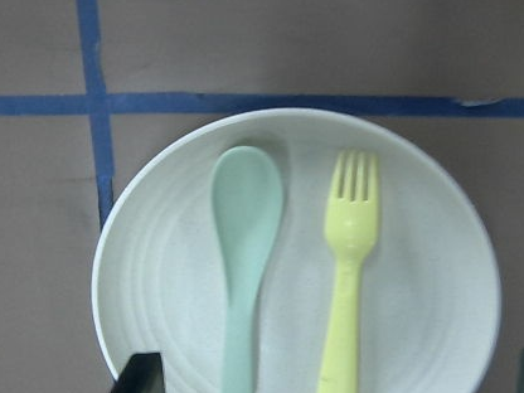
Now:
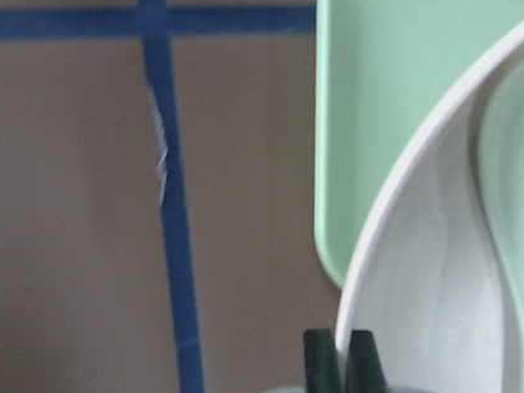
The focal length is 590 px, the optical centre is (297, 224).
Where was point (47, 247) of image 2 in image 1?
out of view
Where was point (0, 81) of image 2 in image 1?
out of view
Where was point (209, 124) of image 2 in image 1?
out of view
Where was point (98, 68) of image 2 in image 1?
out of view
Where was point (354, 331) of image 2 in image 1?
on the gripper
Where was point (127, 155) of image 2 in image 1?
out of view
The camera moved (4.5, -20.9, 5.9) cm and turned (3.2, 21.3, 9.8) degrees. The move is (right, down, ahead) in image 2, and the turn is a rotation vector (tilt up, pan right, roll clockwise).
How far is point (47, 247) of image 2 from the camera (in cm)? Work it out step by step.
Same point in image 1: out of view, so can't triangulate
Depth by eye: about 20.2 cm
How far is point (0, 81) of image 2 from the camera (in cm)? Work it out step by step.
Same point in image 1: out of view, so can't triangulate
Depth by eye: about 18.6 cm
